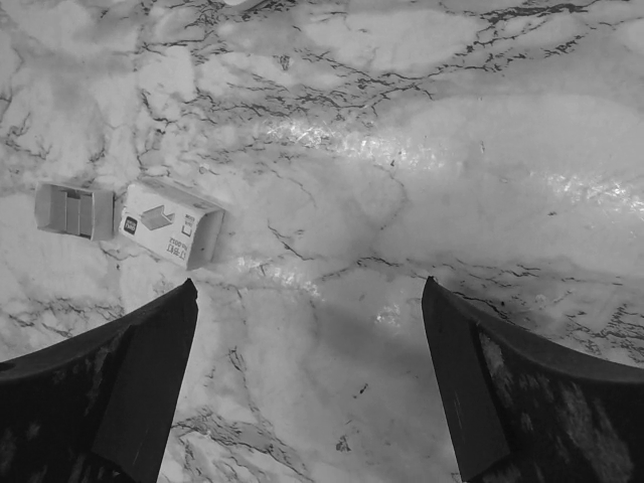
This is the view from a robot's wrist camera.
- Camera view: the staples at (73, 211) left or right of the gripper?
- left
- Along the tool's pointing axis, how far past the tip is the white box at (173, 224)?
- 2.2 inches
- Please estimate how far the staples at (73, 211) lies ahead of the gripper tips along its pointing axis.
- 3.4 inches
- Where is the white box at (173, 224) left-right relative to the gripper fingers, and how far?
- left 2.7 inches
